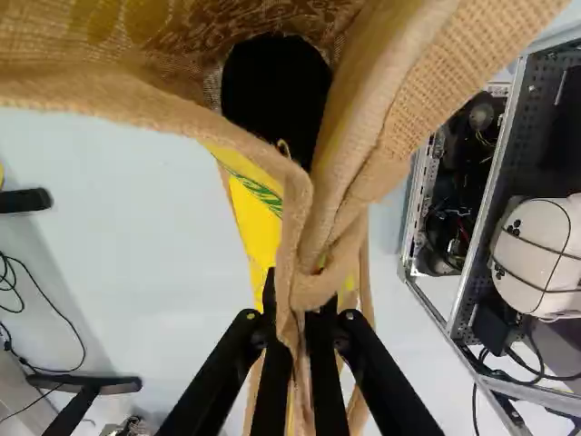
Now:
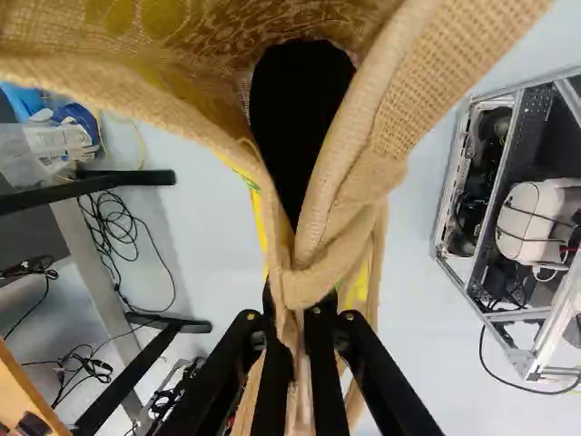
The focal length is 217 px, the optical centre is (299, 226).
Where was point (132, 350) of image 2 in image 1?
[44, 416]
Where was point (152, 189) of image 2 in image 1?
[22, 216]
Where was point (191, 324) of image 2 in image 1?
[112, 384]
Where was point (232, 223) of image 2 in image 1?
[145, 255]
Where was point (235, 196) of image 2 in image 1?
[143, 219]
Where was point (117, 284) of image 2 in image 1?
[7, 342]
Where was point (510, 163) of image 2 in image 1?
[507, 166]
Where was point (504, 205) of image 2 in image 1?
[505, 231]
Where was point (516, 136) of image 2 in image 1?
[517, 128]
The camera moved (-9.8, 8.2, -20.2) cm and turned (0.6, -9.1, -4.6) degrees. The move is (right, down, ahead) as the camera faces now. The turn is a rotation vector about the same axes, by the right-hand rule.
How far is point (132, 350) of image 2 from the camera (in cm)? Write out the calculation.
Match in image 1: (44, 416)
Lens distortion: too large to triangulate
Depth by eye ≈ 143.9 cm
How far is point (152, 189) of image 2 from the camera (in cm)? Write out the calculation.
Match in image 1: (22, 216)
Lens distortion: too large to triangulate
Depth by eye ≈ 101.4 cm
